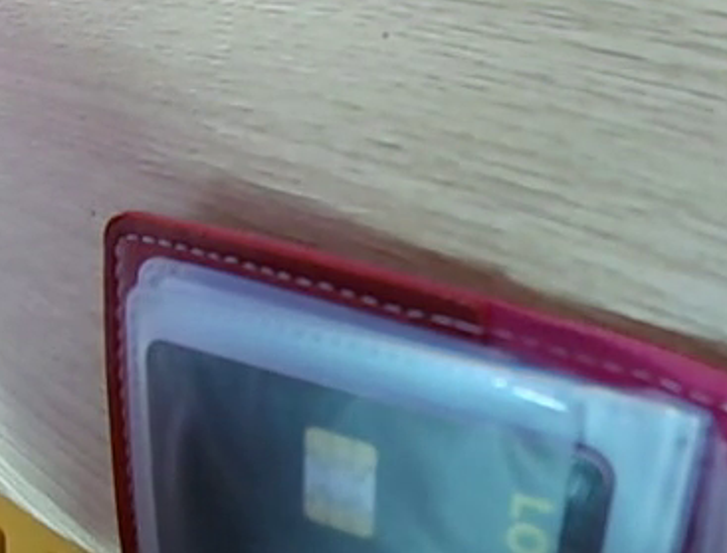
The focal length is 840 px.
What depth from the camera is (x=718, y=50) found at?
6.4 cm

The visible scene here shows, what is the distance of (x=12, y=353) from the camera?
15.8 cm

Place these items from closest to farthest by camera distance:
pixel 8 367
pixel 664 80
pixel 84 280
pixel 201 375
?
pixel 664 80, pixel 201 375, pixel 84 280, pixel 8 367

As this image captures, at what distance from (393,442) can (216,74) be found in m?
0.053

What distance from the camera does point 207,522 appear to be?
99mm

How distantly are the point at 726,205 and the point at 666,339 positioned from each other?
13mm

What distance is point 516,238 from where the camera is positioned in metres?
0.080

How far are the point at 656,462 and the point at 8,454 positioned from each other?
0.148 metres

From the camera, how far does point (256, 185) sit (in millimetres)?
102

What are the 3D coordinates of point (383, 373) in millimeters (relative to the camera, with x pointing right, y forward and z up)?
(2, 83, -10)

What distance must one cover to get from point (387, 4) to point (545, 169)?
26 millimetres

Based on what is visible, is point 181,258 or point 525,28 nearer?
point 525,28

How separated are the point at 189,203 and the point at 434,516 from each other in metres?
0.055

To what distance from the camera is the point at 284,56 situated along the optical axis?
9.7 centimetres

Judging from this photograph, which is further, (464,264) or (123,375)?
(123,375)

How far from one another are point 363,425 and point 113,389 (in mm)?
51

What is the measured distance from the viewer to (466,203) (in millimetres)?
83

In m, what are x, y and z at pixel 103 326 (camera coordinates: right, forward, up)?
(-0.043, 0.131, -0.007)

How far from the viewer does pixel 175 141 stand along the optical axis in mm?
112

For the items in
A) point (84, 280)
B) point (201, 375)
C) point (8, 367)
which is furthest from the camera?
point (8, 367)

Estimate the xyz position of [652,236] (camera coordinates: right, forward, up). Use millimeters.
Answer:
(25, 71, 4)

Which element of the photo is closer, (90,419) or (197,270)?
(197,270)

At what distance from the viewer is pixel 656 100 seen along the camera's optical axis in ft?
0.225
